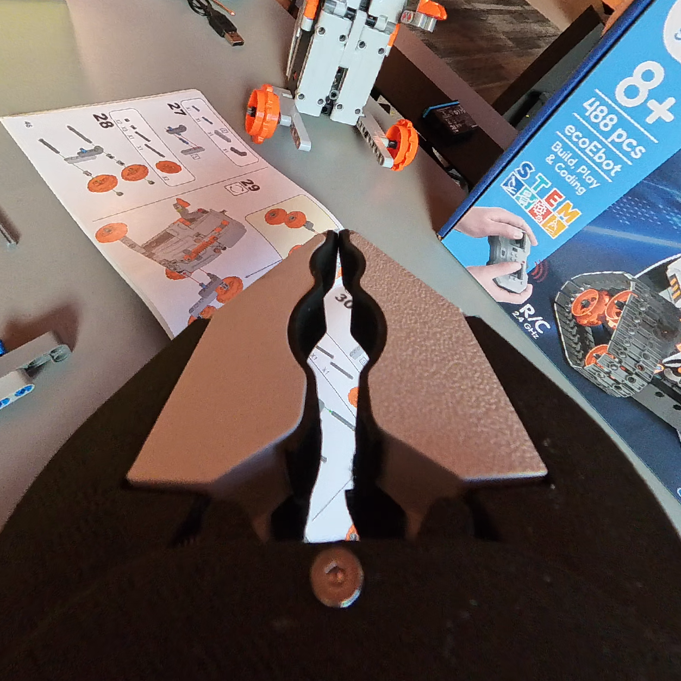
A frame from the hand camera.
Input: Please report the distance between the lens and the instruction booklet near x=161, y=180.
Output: About 0.248 m.
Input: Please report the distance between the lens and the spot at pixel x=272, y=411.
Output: About 0.078 m.
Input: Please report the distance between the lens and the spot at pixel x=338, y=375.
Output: About 0.235 m.
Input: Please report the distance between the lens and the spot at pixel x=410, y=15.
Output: About 0.260 m.
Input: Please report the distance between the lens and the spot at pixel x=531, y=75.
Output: About 1.398 m.
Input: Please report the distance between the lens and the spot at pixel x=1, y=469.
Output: About 0.169 m.
